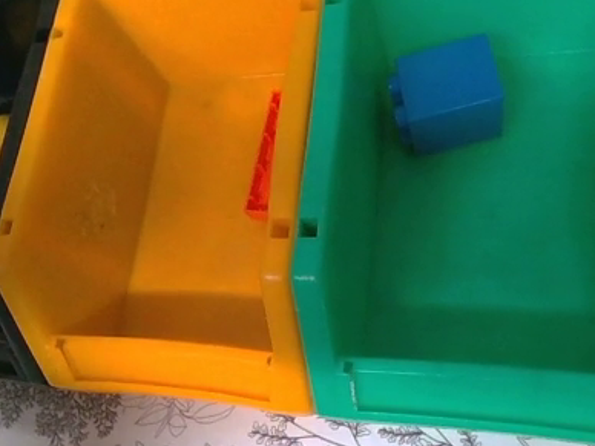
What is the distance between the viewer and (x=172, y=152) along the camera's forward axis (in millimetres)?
316

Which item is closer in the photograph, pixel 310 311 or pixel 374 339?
pixel 310 311

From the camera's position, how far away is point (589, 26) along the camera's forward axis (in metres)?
0.248

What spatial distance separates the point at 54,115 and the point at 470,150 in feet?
0.581

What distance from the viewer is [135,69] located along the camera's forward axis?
0.989ft

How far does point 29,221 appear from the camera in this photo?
9.26 inches

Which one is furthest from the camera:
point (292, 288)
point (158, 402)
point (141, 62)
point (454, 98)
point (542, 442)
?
point (141, 62)

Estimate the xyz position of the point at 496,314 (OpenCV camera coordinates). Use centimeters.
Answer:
(8.0, 3.7, 23.8)

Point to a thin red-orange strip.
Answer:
(264, 161)

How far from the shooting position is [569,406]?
186mm

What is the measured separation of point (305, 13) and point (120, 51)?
108mm

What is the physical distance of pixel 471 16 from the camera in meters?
0.255

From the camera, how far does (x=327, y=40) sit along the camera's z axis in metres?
0.216

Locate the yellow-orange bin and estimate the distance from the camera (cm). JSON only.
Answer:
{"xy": [163, 353], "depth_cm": 23.1}

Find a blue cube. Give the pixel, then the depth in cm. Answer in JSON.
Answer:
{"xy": [447, 92], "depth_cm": 24.5}

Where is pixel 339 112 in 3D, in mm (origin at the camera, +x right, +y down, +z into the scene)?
(14, -37, 205)

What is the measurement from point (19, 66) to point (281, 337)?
0.236 metres

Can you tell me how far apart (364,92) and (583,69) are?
0.103 meters

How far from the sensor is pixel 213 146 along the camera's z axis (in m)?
0.310

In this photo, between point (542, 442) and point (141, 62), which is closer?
point (542, 442)
